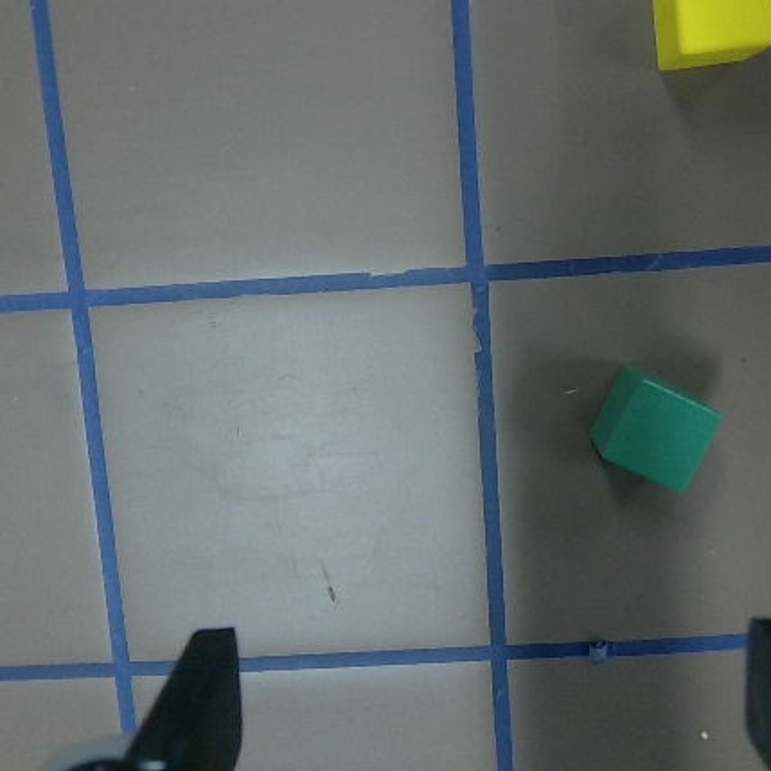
A grasp on the green block requires a jaw opening of about 0.066 metres.
Seen from the camera, the green block lies at a depth of 0.469 metres.
